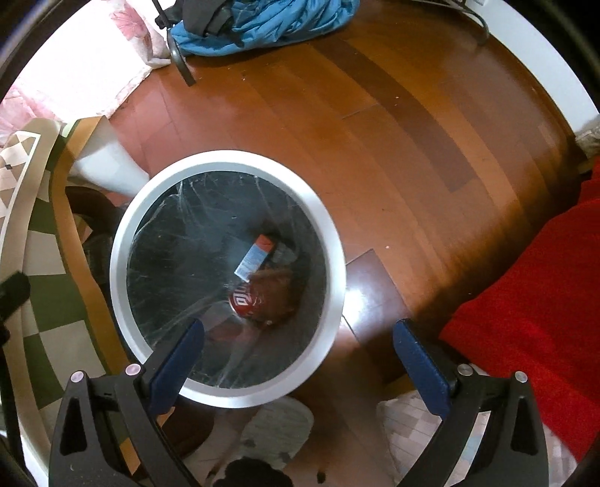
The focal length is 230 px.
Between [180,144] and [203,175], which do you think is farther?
[180,144]

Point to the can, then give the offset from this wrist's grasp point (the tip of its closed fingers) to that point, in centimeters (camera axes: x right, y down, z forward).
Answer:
(248,300), offset (-8.6, 4.2, 25.1)

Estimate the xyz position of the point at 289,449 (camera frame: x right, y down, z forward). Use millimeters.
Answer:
(-18, 404, 349)

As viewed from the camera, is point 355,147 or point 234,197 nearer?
point 234,197

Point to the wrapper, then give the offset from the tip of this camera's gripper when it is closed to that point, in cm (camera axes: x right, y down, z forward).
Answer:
(279,296), offset (-3.1, 3.3, 24.3)

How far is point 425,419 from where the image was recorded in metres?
0.167

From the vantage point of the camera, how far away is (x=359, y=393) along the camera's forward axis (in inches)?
16.53

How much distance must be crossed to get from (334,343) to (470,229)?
405 millimetres

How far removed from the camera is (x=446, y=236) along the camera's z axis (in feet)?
1.419

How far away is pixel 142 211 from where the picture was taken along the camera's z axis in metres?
0.209

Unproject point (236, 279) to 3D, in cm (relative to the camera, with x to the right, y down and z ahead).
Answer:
(-11.4, 4.8, 41.9)

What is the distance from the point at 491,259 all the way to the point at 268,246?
1.708ft

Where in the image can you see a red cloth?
[525, 281]

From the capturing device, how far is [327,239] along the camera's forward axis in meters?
0.184

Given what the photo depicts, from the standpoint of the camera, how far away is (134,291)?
0.217 meters

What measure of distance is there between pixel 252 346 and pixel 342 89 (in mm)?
615

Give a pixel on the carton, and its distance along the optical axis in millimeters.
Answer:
[257,259], 403 millimeters

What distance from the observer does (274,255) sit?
416 millimetres

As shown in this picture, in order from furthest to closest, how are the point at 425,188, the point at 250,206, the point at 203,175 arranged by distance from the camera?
1. the point at 425,188
2. the point at 250,206
3. the point at 203,175

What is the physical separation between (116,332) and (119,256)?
12.9cm

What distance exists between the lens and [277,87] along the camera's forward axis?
50.0cm
